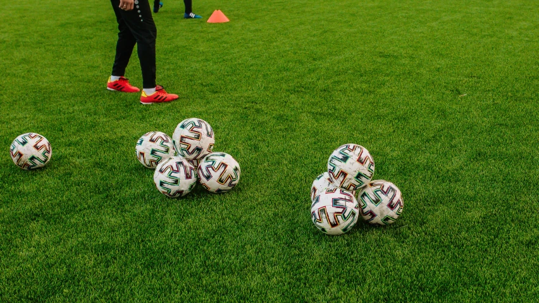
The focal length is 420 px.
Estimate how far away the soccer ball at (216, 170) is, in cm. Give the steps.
Opposite edges: (197, 172), (240, 172)
True span ~ 29.9 cm
Span in the image = 240 - 197 = 43 px
Depth = focal length * true span / span in the image = 420 * 29.9 / 43 = 292.0 cm
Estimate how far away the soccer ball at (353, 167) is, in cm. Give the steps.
Opposite edges: (327, 167), (374, 167)
True span ~ 28.6 cm
Span in the image = 374 - 327 = 47 px
Depth = focal length * true span / span in the image = 420 * 28.6 / 47 = 255.6 cm
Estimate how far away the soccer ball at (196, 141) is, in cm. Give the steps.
Opposite edges: (172, 138), (214, 138)
True span ~ 30.0 cm
Span in the image = 214 - 172 = 42 px
Depth = focal length * true span / span in the image = 420 * 30.0 / 42 = 300.0 cm
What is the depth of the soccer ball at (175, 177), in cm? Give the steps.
Opposite edges: (153, 177), (197, 177)
True span ~ 29.7 cm
Span in the image = 197 - 153 = 44 px
Depth = focal length * true span / span in the image = 420 * 29.7 / 44 = 283.5 cm
